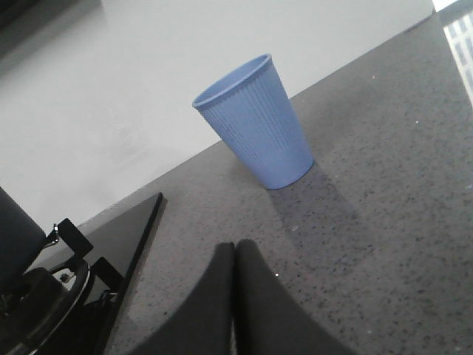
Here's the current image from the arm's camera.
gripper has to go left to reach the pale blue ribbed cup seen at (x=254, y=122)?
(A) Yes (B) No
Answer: B
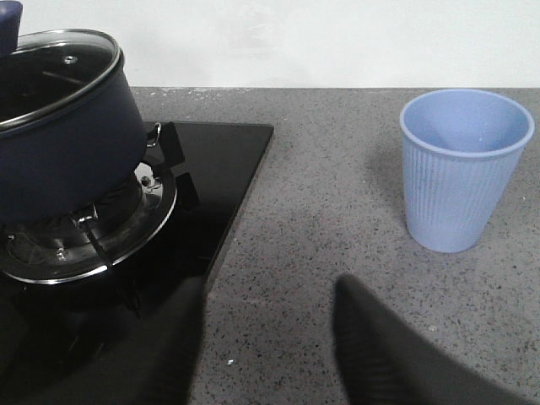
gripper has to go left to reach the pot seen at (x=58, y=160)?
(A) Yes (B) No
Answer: A
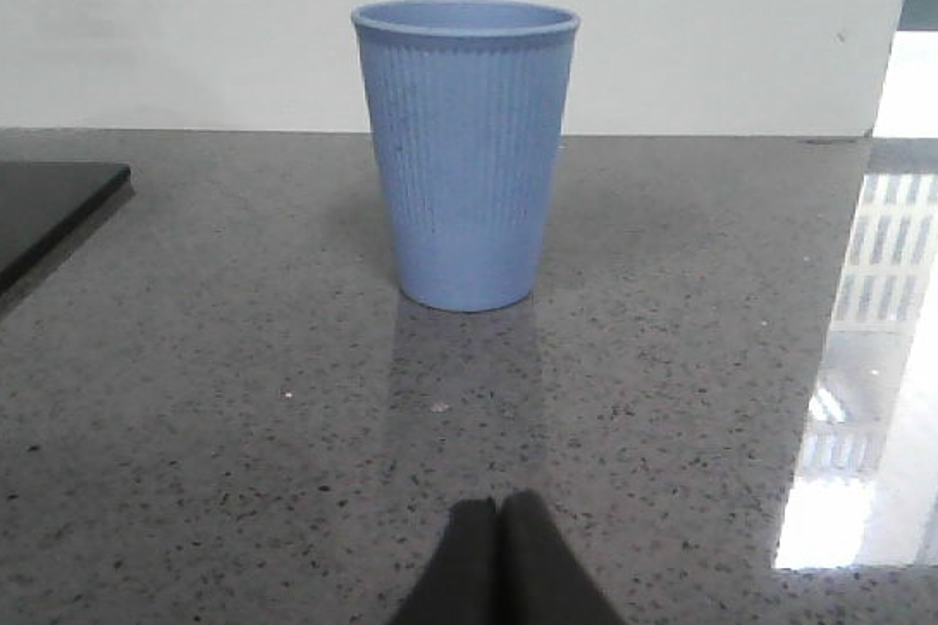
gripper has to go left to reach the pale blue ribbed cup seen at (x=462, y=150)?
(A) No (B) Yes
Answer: B
